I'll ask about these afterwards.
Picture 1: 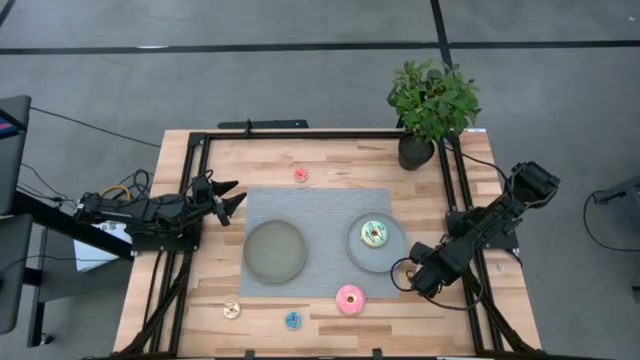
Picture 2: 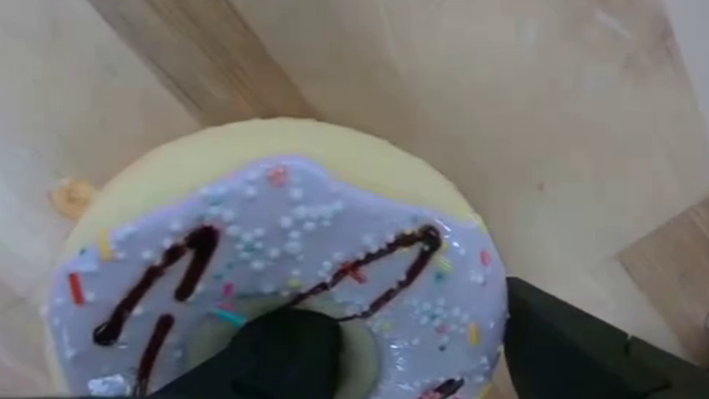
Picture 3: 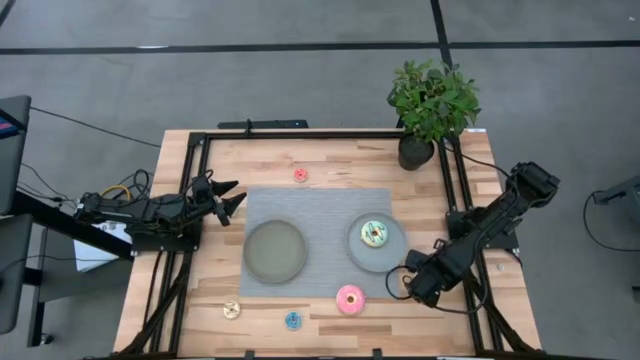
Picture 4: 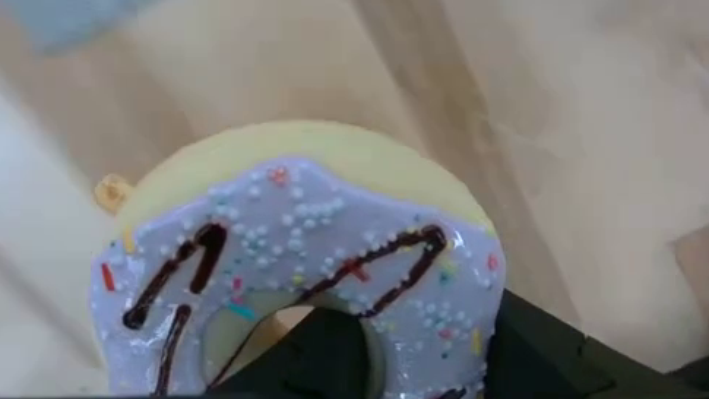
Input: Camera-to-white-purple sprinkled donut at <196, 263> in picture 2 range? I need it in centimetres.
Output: ~7.5 cm
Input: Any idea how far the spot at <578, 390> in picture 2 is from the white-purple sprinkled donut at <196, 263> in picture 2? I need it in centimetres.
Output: ~6.2 cm
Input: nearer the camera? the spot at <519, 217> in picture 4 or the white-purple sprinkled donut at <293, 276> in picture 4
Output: The white-purple sprinkled donut at <293, 276> in picture 4
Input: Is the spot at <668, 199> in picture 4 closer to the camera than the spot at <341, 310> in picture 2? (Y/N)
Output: N
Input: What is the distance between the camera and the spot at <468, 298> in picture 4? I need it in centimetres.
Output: ~8.0 cm
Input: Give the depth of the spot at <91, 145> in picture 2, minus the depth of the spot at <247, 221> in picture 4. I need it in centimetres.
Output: 2.2 cm
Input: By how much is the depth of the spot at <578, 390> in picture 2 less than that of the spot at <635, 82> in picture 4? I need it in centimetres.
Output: 6.1 cm
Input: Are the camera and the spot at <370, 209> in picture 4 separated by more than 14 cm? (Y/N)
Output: N
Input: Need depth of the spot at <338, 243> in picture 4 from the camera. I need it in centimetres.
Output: ~7.5 cm
